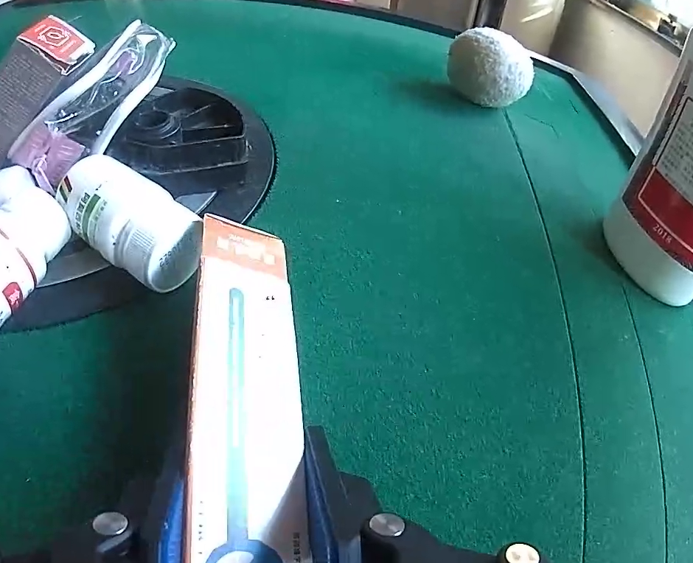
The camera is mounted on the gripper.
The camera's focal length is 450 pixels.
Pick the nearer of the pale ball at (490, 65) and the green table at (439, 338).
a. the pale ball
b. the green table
b
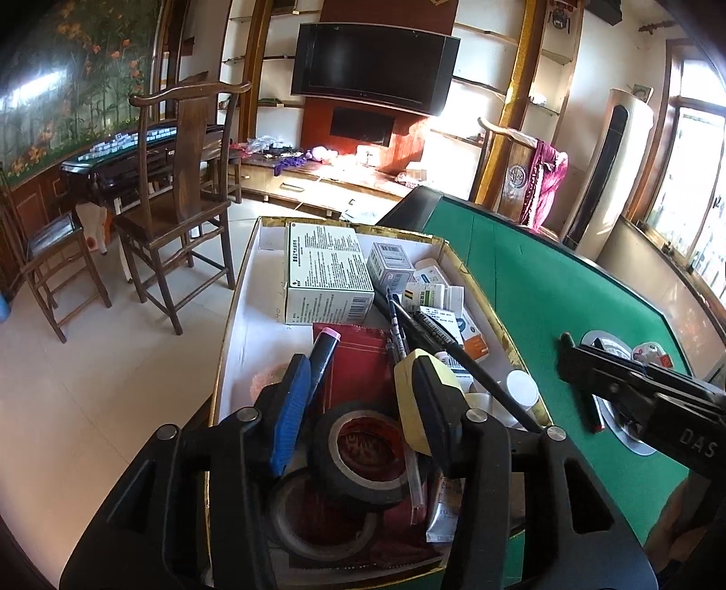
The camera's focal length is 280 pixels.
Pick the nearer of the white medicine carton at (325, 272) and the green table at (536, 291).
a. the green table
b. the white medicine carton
b
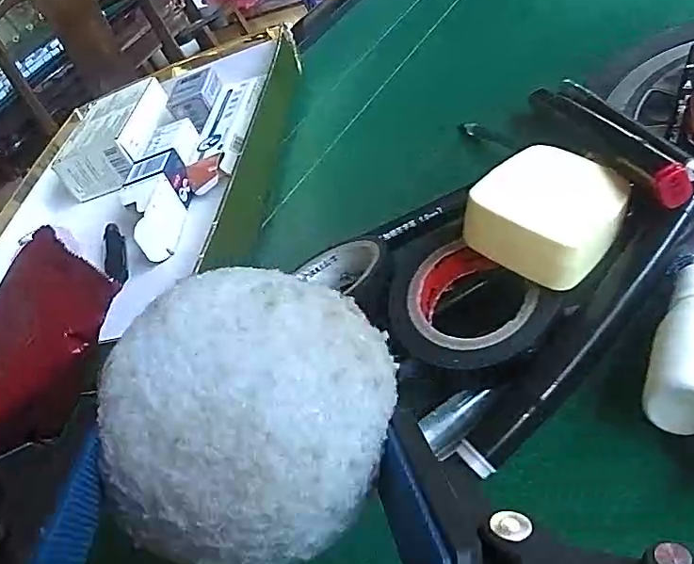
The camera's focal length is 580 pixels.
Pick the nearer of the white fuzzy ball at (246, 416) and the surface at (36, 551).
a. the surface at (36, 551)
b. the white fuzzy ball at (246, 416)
a
